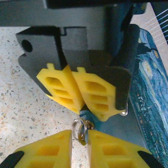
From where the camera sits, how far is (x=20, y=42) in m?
0.061

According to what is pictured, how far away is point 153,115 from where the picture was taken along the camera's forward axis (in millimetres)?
145

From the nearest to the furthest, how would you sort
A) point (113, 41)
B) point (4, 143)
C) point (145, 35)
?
point (113, 41) → point (4, 143) → point (145, 35)

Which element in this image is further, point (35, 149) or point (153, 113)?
point (153, 113)

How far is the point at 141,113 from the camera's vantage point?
0.133 metres

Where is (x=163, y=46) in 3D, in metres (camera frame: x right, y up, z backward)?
(0.279, 0.130, -0.494)

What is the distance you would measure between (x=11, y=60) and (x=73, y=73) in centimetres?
11.2

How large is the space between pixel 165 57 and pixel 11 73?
486mm

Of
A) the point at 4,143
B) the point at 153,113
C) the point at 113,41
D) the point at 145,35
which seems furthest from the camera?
the point at 145,35

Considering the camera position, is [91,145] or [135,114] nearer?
[91,145]

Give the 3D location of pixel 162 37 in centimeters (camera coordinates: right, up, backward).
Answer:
(28.9, 17.4, -52.0)

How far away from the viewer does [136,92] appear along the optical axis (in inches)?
5.38

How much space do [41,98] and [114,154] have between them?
0.104 meters

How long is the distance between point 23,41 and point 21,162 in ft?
0.169

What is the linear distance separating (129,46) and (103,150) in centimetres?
5.4

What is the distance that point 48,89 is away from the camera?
0.276 feet

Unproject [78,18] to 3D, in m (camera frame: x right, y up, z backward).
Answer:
(-0.002, 0.019, -0.041)

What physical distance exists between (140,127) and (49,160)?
0.095 meters

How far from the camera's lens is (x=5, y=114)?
0.410 feet

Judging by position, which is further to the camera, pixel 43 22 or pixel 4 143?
pixel 4 143

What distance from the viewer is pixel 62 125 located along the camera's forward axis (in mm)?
159

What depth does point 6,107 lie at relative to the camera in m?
0.127

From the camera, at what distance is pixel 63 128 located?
0.522ft
